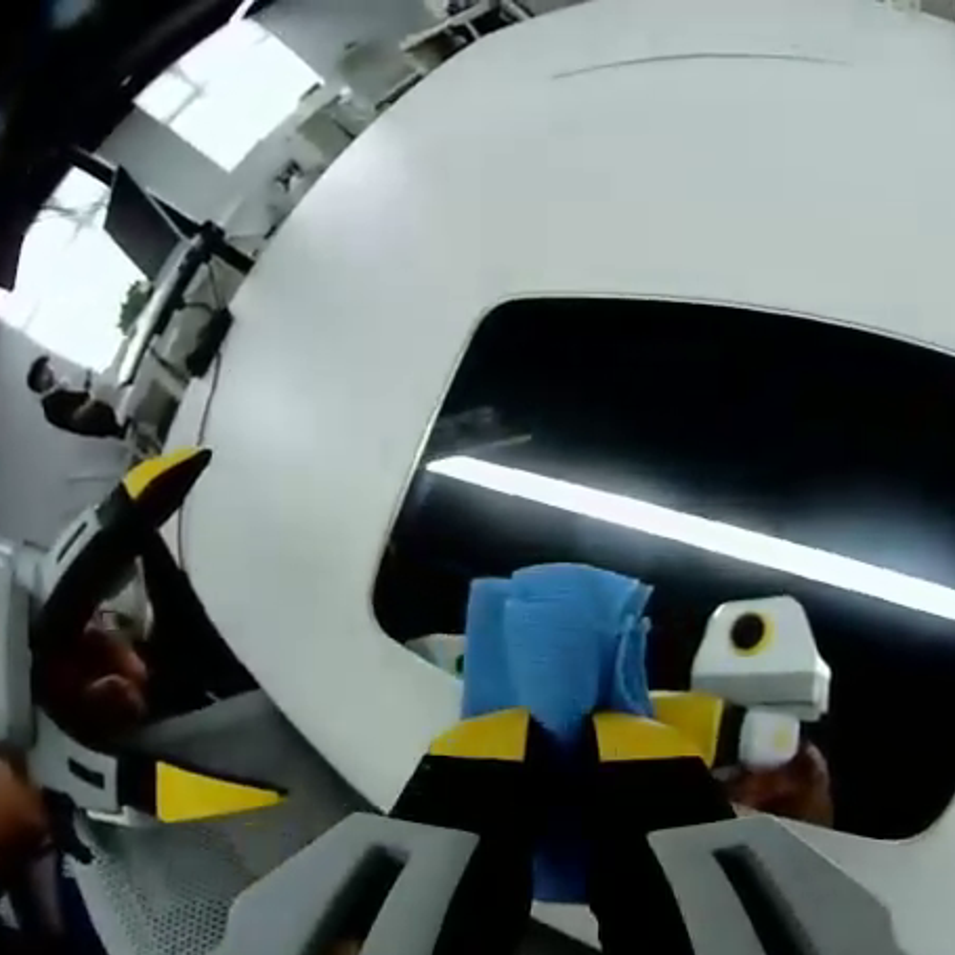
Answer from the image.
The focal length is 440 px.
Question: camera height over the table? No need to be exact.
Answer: The camera is at 137 millimetres.

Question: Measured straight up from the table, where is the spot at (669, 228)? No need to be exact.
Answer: It's 0 millimetres up.

